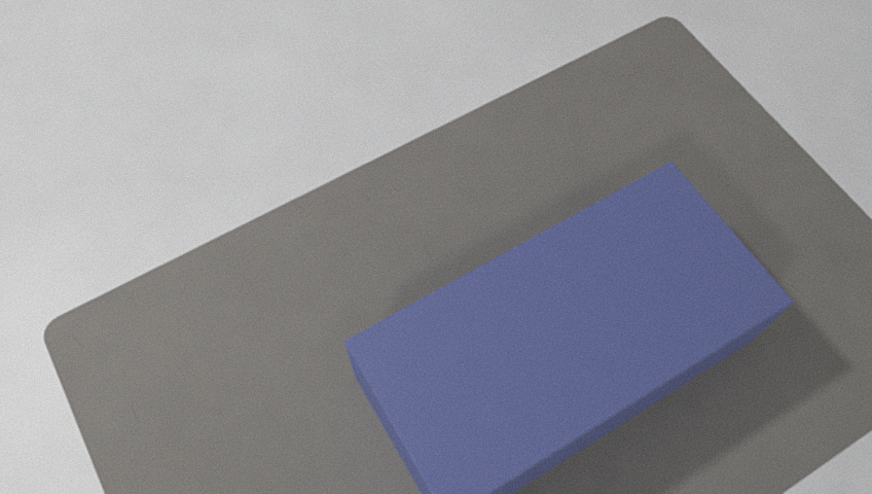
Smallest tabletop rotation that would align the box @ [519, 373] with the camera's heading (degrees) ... 59 deg
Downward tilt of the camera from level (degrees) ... 63 deg
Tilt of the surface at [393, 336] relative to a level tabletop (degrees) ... 0 deg
